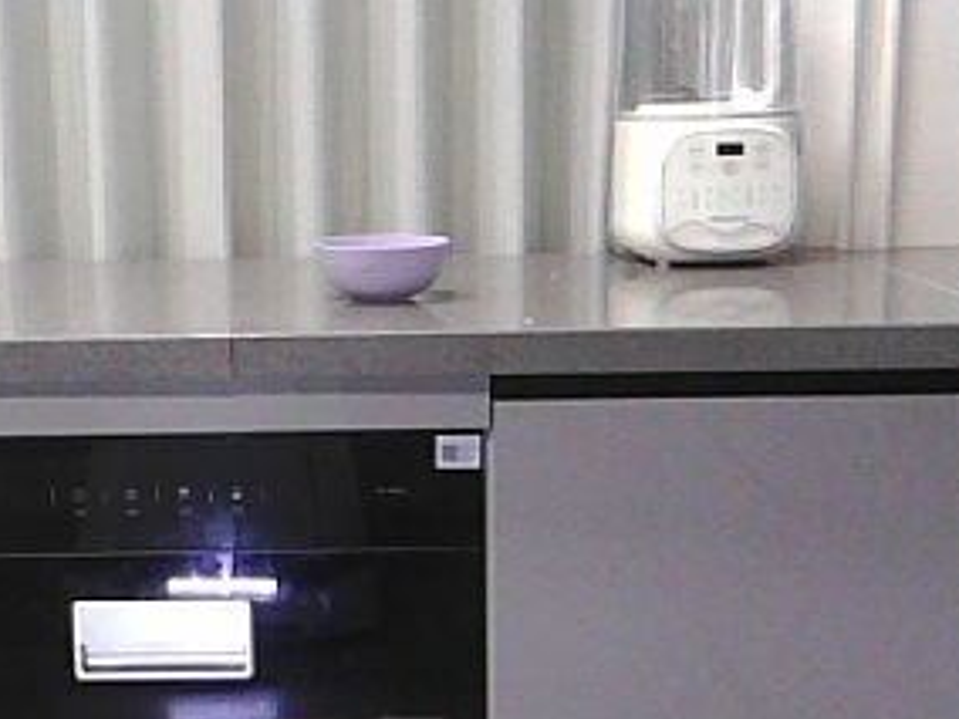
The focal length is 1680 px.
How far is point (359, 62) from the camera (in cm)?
207.0
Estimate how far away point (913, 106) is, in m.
2.021
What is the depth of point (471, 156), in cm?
208.2
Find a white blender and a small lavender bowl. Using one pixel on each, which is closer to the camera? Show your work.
White blender: at (704, 177), depth ≈ 183.4 cm
Small lavender bowl: at (379, 268), depth ≈ 159.4 cm
Depths: 159.4 < 183.4
Closer to the camera: small lavender bowl
